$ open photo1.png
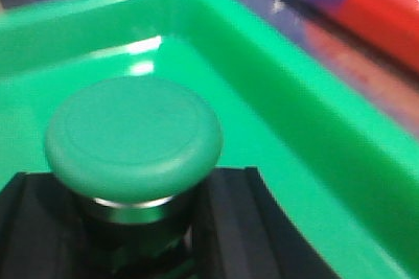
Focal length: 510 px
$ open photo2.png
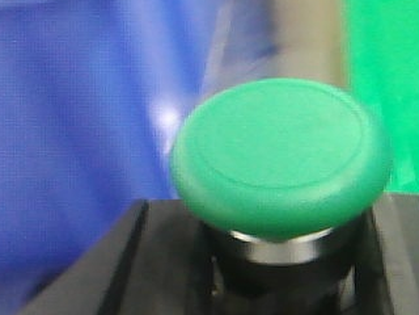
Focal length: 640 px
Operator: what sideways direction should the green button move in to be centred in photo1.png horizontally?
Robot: right
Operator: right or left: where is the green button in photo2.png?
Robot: right
